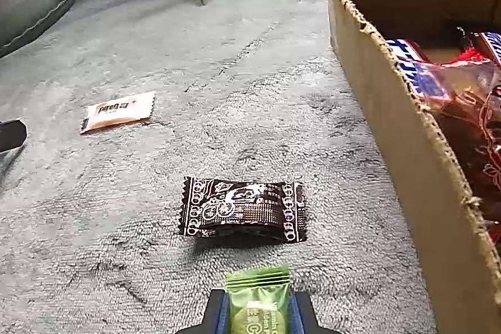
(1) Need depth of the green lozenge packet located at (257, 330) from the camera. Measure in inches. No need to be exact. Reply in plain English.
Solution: Around 5 inches.
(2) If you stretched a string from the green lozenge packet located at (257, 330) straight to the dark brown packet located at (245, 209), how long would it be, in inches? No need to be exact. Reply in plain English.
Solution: My estimate is 2 inches.
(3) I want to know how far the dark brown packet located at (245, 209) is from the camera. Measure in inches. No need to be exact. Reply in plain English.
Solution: It's about 6 inches away.
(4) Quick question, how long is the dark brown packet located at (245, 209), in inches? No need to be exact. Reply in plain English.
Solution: around 2 inches
